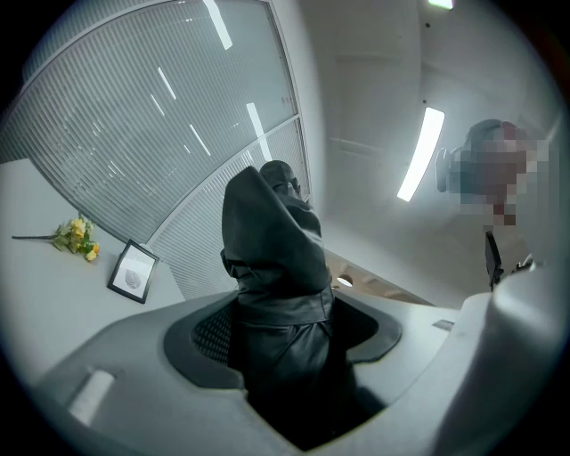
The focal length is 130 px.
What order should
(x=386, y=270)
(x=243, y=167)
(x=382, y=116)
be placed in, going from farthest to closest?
(x=386, y=270) → (x=382, y=116) → (x=243, y=167)

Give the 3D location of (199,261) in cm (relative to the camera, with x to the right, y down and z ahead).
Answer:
(-67.5, 28.3, 96.3)

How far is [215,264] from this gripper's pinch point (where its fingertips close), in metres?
1.21

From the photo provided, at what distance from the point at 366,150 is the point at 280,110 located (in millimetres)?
1741

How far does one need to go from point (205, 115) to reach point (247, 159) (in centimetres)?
42.2

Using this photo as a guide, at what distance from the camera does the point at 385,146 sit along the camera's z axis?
1654 millimetres

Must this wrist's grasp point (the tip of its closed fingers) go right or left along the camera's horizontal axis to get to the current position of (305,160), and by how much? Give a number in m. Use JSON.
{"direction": "right", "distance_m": 0.252}

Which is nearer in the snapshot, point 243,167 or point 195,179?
point 195,179

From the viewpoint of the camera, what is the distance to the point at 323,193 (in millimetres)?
2492

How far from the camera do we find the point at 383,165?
188.6 cm

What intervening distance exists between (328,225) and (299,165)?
1750 mm

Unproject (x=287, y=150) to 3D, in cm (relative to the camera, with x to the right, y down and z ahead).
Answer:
(3.3, -75.7, 122.8)

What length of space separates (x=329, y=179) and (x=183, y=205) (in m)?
2.34

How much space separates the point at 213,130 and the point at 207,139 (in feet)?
0.21

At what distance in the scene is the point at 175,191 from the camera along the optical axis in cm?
63.2

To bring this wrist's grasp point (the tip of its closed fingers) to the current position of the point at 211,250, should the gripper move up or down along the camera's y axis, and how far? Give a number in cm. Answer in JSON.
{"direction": "down", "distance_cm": 14.8}

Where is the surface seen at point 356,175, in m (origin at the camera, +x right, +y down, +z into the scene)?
(1.446, -1.022, 2.388)

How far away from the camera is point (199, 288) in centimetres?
104.7

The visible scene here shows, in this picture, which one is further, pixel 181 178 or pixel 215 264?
pixel 215 264

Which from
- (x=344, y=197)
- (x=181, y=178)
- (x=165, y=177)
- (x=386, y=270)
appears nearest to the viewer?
(x=165, y=177)

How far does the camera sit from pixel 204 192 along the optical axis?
78.7 centimetres

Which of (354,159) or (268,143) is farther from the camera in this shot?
(354,159)

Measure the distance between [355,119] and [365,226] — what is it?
2.08 m

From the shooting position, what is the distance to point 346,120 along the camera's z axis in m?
1.73

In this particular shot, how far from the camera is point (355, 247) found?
2475mm

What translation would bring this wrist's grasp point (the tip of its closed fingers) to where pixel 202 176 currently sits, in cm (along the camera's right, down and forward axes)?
(-50.9, -36.0, 62.0)

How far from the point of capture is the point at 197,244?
0.89 metres
